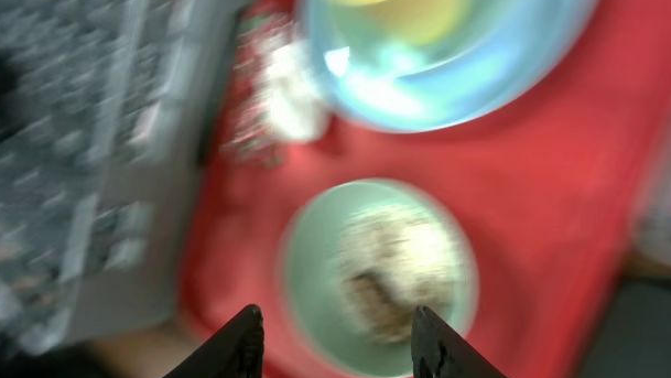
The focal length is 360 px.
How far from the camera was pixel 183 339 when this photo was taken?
346 mm

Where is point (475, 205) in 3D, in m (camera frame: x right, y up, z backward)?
(0.091, -0.011, -0.232)

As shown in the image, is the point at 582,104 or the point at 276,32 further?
the point at 276,32

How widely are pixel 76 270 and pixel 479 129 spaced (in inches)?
12.16

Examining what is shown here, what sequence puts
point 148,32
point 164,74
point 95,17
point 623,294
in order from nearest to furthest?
point 623,294
point 148,32
point 164,74
point 95,17

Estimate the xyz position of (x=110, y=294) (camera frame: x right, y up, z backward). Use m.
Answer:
(-0.188, -0.089, -0.297)

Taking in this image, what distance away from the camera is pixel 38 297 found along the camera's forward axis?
12.62 inches

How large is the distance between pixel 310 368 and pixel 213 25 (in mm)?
286

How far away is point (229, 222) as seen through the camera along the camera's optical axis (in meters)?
0.323

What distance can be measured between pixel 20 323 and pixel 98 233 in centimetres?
12.6

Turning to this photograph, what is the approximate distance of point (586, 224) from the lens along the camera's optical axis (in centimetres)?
20.4

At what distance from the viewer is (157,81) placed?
276 mm

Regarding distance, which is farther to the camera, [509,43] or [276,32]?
[276,32]

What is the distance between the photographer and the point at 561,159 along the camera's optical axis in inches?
8.35

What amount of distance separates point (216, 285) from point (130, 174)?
12.2 centimetres

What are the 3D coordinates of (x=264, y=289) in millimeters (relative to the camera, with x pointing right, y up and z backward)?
(-60, -85, -303)

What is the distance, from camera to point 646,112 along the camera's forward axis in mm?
192

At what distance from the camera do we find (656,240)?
187mm

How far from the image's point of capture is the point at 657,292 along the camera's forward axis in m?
0.187

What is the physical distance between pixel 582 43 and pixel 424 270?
167mm

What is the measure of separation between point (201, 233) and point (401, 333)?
205 mm

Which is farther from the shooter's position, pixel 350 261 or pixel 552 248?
pixel 350 261

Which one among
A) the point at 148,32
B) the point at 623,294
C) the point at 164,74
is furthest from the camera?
the point at 164,74
